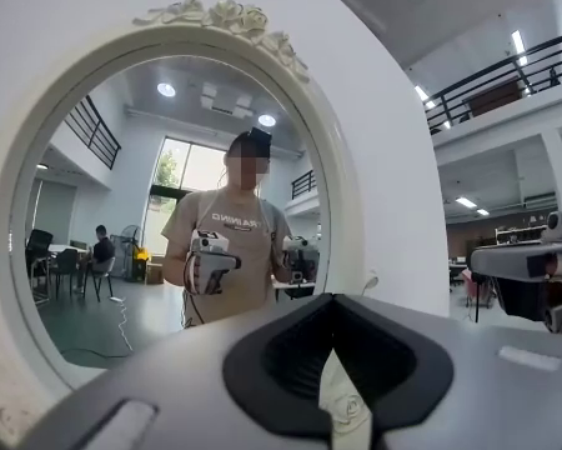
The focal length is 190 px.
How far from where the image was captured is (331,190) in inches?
11.11

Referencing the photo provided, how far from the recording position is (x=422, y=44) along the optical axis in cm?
149.4

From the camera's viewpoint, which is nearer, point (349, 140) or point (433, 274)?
point (349, 140)

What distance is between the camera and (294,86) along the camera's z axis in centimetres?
26.7

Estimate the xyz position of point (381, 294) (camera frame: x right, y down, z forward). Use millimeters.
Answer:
(208, 156, 358)

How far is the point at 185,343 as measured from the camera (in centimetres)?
6.3

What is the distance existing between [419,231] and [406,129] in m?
0.369

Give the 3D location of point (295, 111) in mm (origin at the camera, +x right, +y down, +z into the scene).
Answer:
(17, -190, 288)

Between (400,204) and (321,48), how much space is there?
454mm

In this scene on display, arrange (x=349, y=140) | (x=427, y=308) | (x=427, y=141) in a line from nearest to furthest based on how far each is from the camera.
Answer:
(x=349, y=140) < (x=427, y=308) < (x=427, y=141)

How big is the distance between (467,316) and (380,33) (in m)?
5.180

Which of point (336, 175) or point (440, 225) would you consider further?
point (440, 225)

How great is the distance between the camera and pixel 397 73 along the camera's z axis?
573 mm

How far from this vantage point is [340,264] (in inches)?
10.39

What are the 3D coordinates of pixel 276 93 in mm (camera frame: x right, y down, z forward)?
(-18, -224, 285)

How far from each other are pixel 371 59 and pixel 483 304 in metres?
4.969

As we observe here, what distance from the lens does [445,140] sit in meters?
1.720

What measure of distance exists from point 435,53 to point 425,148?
2.886 metres

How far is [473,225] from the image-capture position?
384.7 centimetres

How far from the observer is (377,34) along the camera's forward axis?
1686 mm

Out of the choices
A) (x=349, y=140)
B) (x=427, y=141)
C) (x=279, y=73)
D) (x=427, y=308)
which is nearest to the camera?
(x=279, y=73)

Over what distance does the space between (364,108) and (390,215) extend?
283 millimetres

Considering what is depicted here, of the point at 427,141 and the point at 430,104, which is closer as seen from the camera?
the point at 427,141
